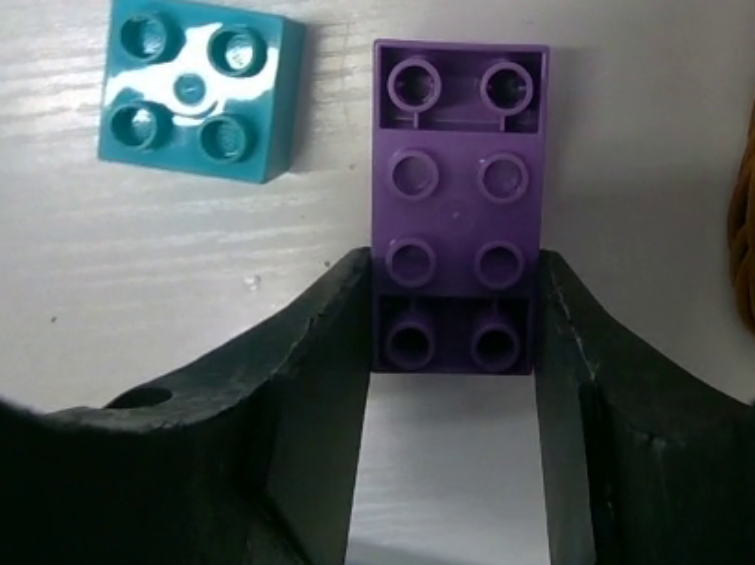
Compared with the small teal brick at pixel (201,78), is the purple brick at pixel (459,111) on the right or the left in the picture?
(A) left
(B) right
B
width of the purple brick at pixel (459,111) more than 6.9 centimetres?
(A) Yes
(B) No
B
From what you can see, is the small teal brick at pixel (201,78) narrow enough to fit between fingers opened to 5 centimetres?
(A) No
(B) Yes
B
